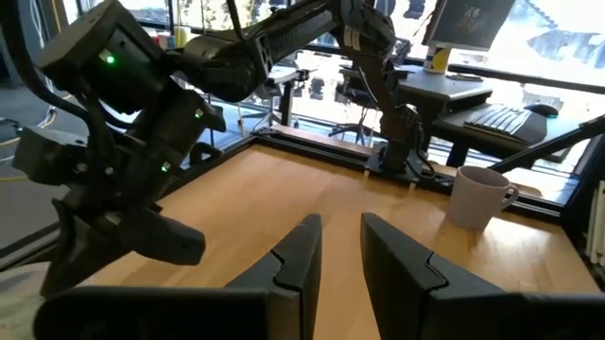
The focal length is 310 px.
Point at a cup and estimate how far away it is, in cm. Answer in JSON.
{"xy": [482, 187], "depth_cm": 52.9}
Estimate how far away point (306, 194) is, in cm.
62.8
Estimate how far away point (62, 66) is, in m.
0.21
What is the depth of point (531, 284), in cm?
46.1
